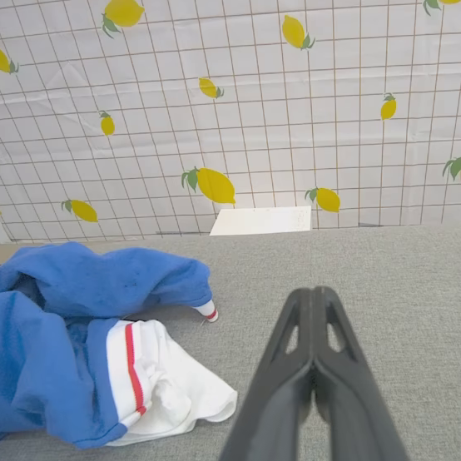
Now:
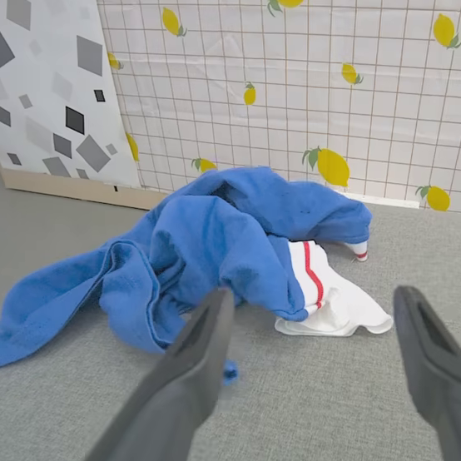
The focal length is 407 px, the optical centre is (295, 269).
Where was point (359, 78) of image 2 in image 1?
[220, 91]
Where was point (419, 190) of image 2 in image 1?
[308, 194]
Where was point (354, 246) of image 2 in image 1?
[200, 308]
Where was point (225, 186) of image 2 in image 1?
[24, 276]
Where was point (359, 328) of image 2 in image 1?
[199, 421]
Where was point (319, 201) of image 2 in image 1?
[145, 269]
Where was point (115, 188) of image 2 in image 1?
out of view
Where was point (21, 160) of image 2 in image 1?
out of view
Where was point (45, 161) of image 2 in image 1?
out of view
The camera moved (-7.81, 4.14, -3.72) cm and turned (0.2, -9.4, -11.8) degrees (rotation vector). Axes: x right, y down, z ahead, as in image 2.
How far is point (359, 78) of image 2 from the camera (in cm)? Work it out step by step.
In image 1: (220, 91)
Lens distortion: small
Without the rotation = (220, 91) rotated by (-0.2, 9.4, 11.8) degrees = (324, 90)
Disparity in x = 324 - 359 = -35 px
Pixels from centre = 324 - 295 = 29 px
Depth = (focal length * move right - pixels from centre * move ahead) / disparity = (407 * (-7.81) - 29 * (-3.72)) / (-35) = (-3178.67 - (-107.88)) / (-35) = -3070.79 / (-35) = 87.7 cm
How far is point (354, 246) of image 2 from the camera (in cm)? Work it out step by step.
In image 1: (200, 308)
Lens distortion: small
Without the rotation = (200, 308) rotated by (-0.2, 9.4, 11.8) degrees = (262, 295)
Disparity in x = 262 - 354 = -92 px
Pixels from centre = 262 - 295 = -33 px
Depth = (focal length * move right - pixels from centre * move ahead) / disparity = (407 * (-7.81) - (-33) * (-3.72)) / (-92) = (-3178.67 - 122.76) / (-92) = -3301.43 / (-92) = 35.9 cm
